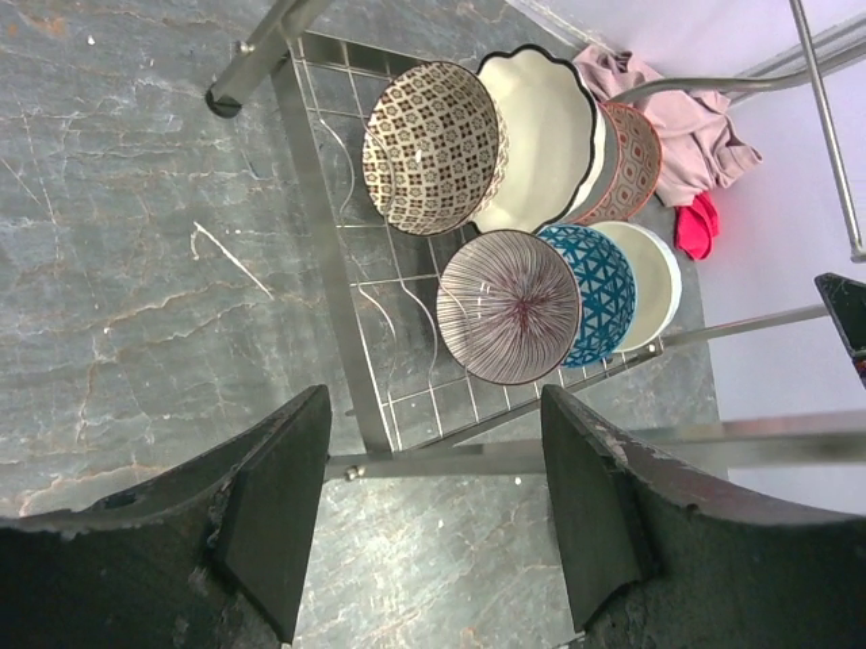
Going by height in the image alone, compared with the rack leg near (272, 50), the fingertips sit lower.
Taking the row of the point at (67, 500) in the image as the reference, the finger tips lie above it.
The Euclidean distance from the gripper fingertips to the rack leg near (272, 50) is 266 mm.
